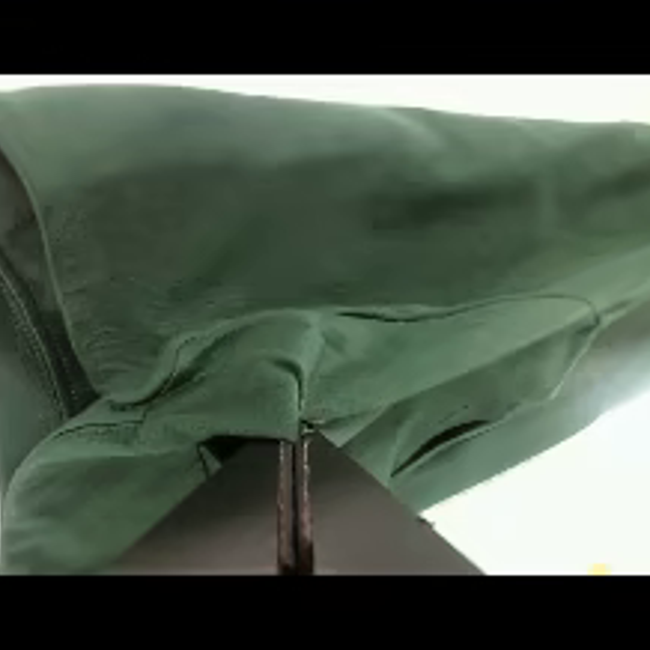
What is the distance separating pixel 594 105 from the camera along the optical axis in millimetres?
389

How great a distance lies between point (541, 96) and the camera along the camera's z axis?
359 millimetres

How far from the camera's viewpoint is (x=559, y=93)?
368 mm

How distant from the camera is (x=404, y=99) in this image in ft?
0.991
